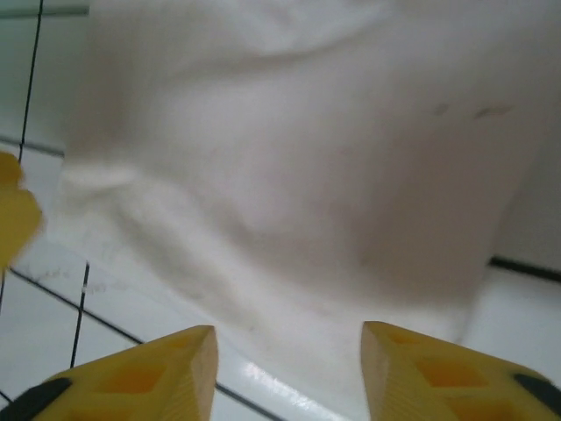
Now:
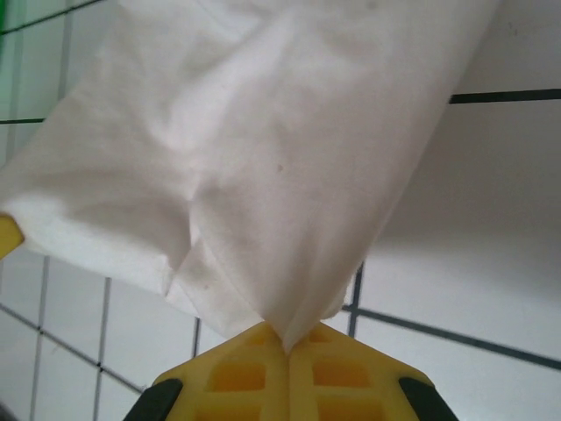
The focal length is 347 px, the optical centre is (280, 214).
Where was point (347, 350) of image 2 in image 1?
on the gripper
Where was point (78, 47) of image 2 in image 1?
[49, 64]
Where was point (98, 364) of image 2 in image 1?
out of view
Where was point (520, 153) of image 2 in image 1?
out of view
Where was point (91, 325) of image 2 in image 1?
hidden
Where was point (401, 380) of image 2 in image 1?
on the gripper
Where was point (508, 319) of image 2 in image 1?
out of view
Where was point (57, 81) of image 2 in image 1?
[21, 97]
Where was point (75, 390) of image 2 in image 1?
out of view
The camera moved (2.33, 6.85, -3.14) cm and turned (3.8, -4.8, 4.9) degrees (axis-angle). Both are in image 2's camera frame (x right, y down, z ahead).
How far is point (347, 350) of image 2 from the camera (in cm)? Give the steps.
In image 1: it moves with the camera, so can't triangulate
Depth ≈ 7.3 cm
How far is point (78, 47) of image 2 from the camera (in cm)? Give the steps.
In image 1: (49, 64)
Lens distortion: small
With the camera's turn undone = (49, 64) rotated by (-3.8, 4.8, -4.9) degrees = (84, 115)
Parallax in y = 115 − 47 = 68 px
Pixels from centre = 115 − 214 = -99 px
Depth = (focal length × move down − pixels from centre × move ahead) ÷ parallax = (347 × 6.85 − (-99) × (-3.14)) ÷ 68 = (2376.95 − 310.86) ÷ 68 = 2066.09 ÷ 68 = 30.4 cm
